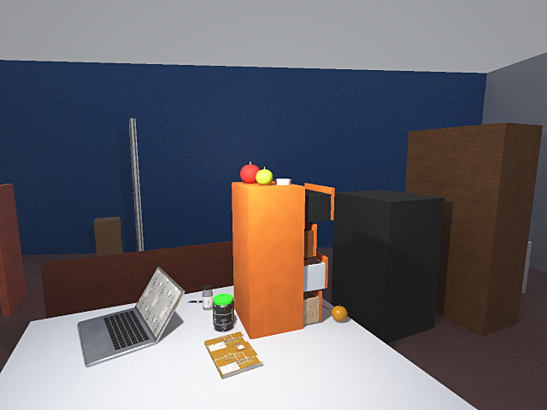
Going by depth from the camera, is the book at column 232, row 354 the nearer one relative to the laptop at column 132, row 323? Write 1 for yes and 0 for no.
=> 1
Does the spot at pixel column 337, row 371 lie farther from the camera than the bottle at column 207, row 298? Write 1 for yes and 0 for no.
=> 0
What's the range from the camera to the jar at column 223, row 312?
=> 46.3 inches.
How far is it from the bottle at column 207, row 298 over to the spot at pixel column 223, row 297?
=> 6.9 inches.
